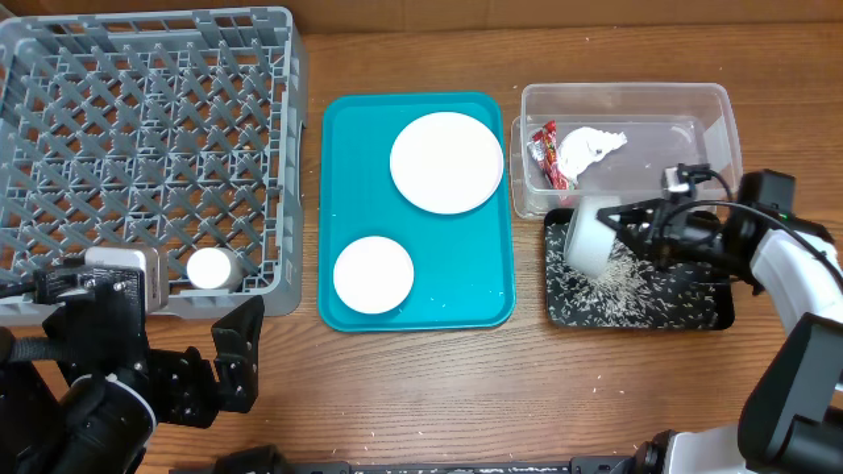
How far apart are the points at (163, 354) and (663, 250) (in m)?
0.569
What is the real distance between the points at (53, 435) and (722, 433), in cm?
55.5
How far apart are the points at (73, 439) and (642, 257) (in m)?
0.644
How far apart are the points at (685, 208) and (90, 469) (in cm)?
64.1
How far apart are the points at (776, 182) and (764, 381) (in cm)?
30.6
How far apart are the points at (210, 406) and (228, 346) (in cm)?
4.1
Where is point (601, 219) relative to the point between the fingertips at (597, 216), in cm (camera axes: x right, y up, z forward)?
0.3, -0.4, -0.8
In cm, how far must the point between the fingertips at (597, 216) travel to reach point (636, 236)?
6.1
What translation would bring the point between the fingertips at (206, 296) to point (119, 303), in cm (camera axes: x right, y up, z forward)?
-5.5, -0.2, -2.8
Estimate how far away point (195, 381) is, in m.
0.383
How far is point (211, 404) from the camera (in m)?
0.400
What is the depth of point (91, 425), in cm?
34.1
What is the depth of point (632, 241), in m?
0.744
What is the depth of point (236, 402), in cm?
41.9
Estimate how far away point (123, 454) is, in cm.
35.0
